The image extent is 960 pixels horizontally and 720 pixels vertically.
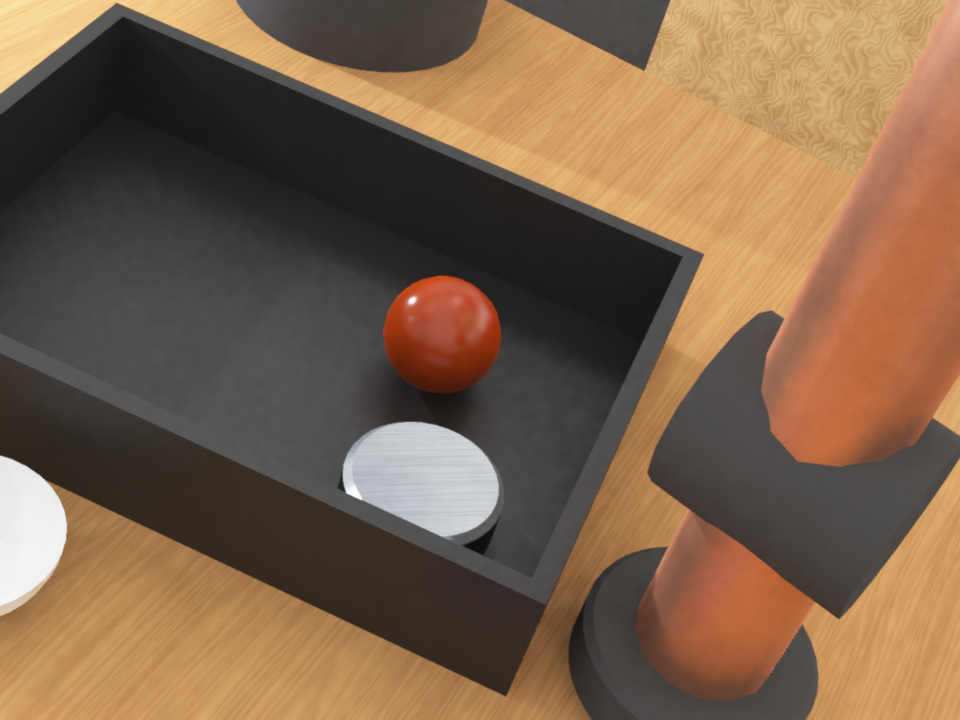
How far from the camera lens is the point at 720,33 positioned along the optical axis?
1.751 m

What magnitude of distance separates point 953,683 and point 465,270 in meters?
0.379

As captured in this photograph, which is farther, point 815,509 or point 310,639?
point 310,639

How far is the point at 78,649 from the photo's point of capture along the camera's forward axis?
0.704 meters

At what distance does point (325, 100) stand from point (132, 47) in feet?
0.434

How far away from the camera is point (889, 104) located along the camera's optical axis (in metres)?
1.698

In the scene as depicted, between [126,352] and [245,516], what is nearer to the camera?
[245,516]

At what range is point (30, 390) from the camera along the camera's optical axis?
0.731 metres

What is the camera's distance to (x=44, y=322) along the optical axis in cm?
84.4

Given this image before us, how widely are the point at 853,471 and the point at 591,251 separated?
34.4cm

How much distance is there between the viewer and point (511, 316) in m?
0.940

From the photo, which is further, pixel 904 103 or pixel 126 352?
pixel 126 352

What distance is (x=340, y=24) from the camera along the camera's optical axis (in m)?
1.075

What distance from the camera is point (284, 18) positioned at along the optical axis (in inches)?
42.81

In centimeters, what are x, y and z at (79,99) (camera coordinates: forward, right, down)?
(93.7, -24.7, -16.1)

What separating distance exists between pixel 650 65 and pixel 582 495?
1.162 m

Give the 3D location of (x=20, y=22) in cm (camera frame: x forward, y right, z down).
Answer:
(104.5, -31.6, -23.2)
